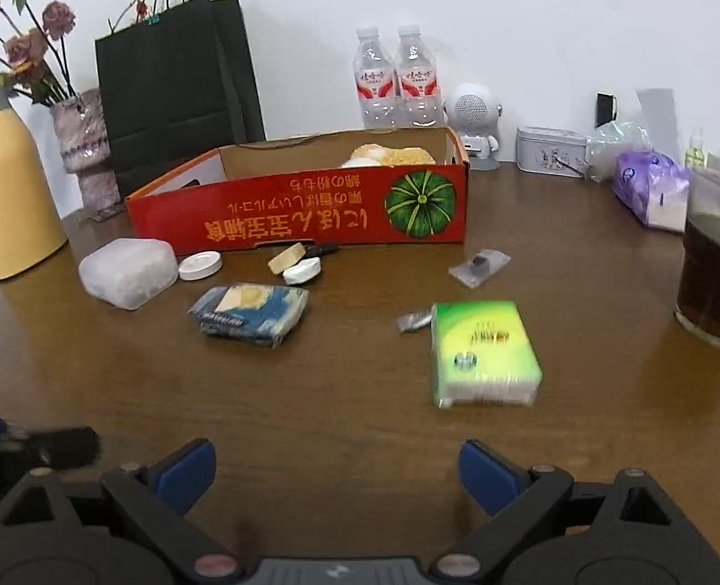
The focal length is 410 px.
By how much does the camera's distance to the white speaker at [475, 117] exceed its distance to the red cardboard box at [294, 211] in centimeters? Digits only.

19.5

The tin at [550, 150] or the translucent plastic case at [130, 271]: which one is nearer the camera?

translucent plastic case

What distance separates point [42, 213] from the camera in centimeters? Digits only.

47.5

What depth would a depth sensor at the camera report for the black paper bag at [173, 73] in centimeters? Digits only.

53.0

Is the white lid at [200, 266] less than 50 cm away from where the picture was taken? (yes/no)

yes

